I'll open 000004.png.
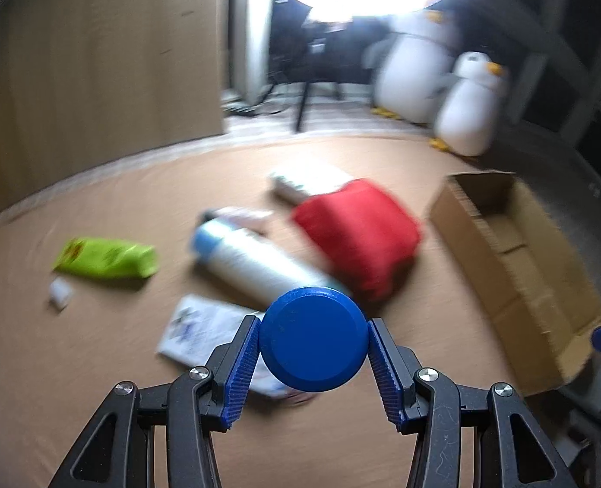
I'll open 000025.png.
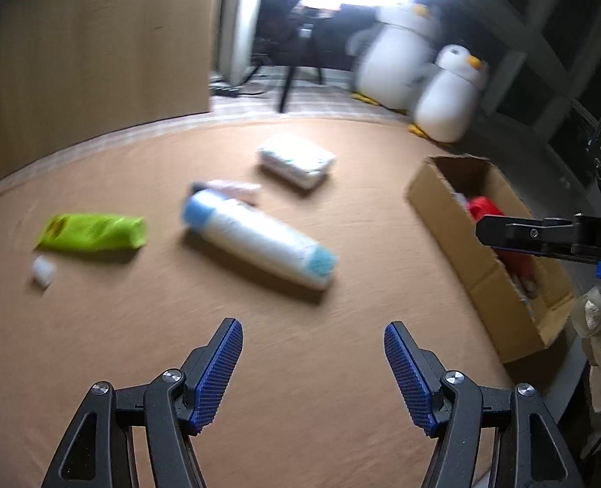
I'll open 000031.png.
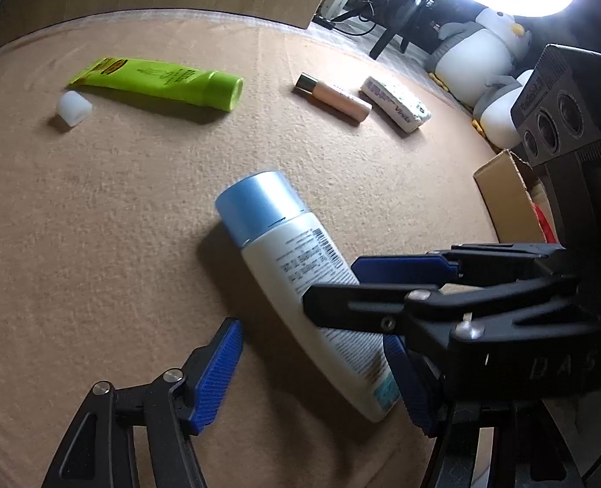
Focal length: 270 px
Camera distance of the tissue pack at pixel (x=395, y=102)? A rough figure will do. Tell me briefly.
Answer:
About 238 mm from the camera.
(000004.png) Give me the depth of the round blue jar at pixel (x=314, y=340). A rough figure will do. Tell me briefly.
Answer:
Maybe 101 mm.
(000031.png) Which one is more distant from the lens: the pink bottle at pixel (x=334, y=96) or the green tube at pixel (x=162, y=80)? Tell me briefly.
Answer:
The pink bottle is deeper.
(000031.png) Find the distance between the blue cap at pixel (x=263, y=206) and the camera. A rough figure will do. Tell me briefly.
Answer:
The depth is 116 mm.
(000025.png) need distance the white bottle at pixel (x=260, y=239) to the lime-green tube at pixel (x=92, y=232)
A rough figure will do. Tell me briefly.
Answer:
They're about 173 mm apart.
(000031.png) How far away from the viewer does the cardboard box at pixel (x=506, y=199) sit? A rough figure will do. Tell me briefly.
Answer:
Close to 250 mm.
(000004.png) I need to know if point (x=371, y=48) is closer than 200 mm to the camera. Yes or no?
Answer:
no
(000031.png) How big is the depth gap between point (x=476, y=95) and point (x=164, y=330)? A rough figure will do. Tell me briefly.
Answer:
290 mm more distance.
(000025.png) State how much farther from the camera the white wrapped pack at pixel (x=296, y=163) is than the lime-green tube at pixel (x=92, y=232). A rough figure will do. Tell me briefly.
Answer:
About 77 mm.
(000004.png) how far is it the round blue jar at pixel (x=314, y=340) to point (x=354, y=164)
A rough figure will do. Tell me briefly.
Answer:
301 mm or so.
